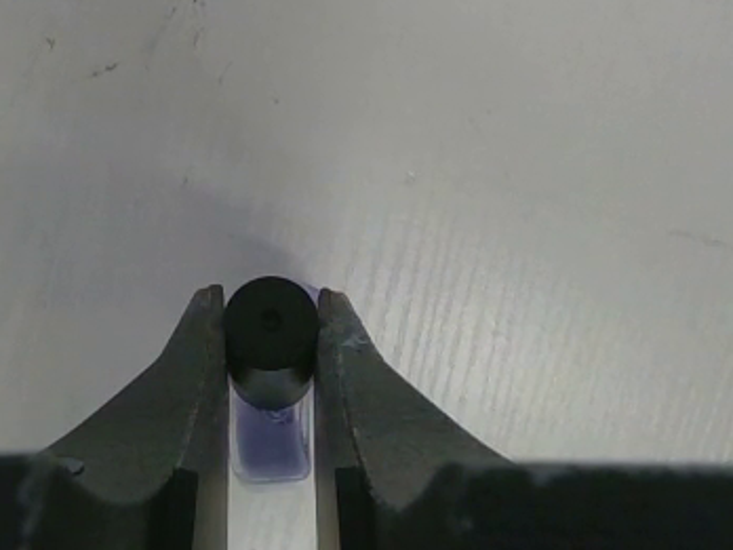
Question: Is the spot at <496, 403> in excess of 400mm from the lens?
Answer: no

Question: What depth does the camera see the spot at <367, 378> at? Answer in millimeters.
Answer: Somewhere near 103mm.

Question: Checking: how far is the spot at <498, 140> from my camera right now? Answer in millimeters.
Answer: I'd say 198mm.

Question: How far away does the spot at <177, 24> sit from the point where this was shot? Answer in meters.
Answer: Approximately 0.181m.

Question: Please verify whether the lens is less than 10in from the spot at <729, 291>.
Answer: yes

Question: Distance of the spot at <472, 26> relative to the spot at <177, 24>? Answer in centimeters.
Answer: That's roughly 6.8cm.

